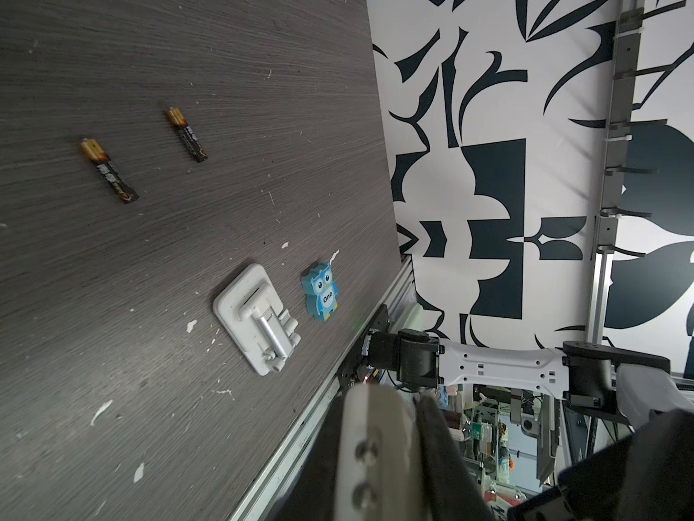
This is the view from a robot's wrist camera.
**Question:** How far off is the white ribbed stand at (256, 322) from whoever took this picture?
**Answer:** It's about 12.8 inches away.

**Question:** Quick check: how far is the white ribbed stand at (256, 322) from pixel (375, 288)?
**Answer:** Just about 13.3 inches.

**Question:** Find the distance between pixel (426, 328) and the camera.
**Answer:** Close to 34.4 inches.

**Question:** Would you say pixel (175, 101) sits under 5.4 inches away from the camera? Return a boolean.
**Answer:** false

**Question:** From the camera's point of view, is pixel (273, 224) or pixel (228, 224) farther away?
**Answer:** It would be pixel (273, 224).

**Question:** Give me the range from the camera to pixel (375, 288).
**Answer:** It's about 24.5 inches away.

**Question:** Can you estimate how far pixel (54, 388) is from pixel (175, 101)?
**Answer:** About 8.4 inches apart.

